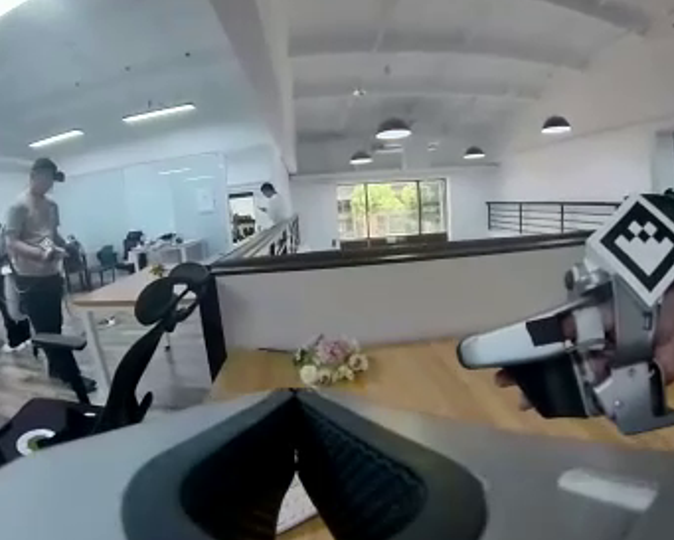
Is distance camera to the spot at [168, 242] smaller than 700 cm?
yes
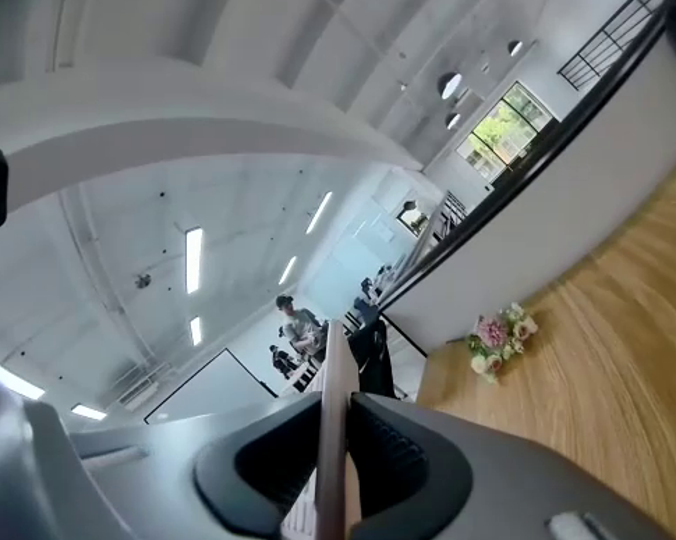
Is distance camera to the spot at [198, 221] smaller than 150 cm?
no
